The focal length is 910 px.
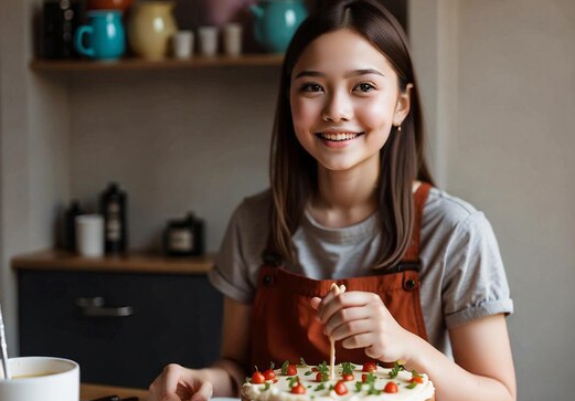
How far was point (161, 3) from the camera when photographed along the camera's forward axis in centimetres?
298

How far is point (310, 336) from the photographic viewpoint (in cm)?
159

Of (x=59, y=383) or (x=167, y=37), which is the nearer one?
(x=59, y=383)

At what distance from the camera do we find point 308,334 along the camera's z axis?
5.23 feet

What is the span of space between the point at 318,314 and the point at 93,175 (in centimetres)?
221

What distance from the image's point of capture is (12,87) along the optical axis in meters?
3.09

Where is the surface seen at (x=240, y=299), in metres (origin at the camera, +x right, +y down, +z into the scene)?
(-0.09, 0.19, 1.78)

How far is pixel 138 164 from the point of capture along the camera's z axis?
3.29 m

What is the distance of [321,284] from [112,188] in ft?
5.67

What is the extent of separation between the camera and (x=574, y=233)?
8.69 feet

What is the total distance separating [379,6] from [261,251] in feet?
1.73

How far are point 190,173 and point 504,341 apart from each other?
1871 mm

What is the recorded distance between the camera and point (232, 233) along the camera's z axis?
1.84 meters

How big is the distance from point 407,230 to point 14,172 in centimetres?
186

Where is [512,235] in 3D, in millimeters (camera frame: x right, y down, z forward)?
(669, 105, 2690)

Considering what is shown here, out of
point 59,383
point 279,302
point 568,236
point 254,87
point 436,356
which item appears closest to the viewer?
point 59,383

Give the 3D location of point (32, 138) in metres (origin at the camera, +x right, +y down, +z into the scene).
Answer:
(-0.87, -0.21, 3.12)

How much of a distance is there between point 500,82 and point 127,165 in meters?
1.38

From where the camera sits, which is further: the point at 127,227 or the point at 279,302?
the point at 127,227

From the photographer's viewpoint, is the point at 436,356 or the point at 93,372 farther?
the point at 93,372

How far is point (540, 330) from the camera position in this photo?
268 cm

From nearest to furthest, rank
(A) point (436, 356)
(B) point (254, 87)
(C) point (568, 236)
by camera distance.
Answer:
(A) point (436, 356), (C) point (568, 236), (B) point (254, 87)

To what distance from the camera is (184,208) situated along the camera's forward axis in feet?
10.6
